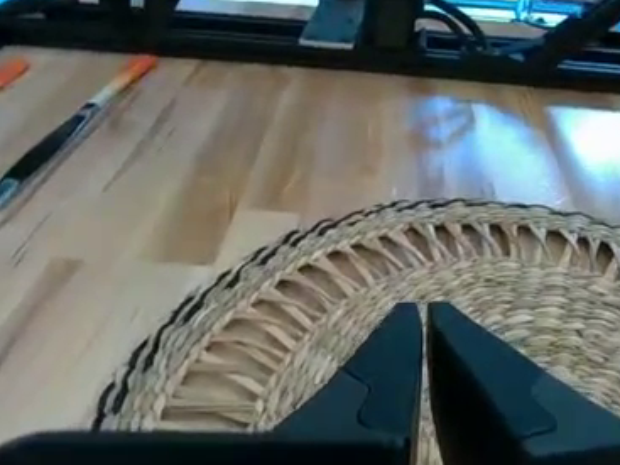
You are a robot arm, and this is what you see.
Q1. what depth is the spot at pixel (602, 203) at
A1. Roughly 35.8 centimeters.

Q2. If I'm looking through this camera, how far away is the spot at pixel (4, 217)?
A2. Depth: 34.6 centimeters.

Q3. How far away from the viewer does the spot at pixel (169, 288) sit?
A3. Its depth is about 30.2 centimeters.

Q4. How far off is the spot at pixel (448, 137) from whoever took this picture?
A4. That's 42.8 centimeters.

Q5. am i right that the spot at pixel (166, 261) is further from camera than the spot at pixel (130, 65)
A5. no

Q6. What's the z-distance of the spot at pixel (102, 63) from the camera?
A6. Around 51.8 centimeters.

Q7. If you measured straight from the spot at pixel (448, 137) to the spot at pixel (166, 261) with a ruler, what would you get?
A7. Close to 23.8 centimeters.

